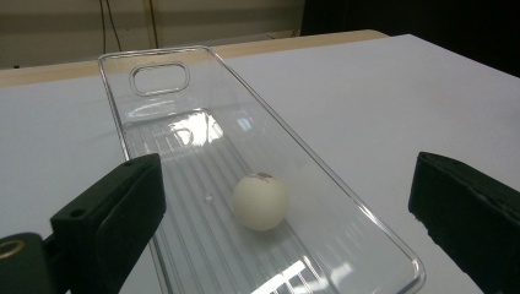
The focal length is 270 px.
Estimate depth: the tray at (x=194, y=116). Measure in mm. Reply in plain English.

The tray at (x=194, y=116) appears at a camera distance of 296 millimeters.

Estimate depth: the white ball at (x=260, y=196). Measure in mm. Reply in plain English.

The white ball at (x=260, y=196) appears at a camera distance of 175 millimeters.

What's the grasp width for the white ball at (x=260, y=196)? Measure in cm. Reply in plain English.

The white ball at (x=260, y=196) has a width of 3.9 centimeters.

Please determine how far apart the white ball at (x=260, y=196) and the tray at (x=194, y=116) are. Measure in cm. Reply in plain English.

The white ball at (x=260, y=196) and the tray at (x=194, y=116) sit about 15.6 centimeters from each other.

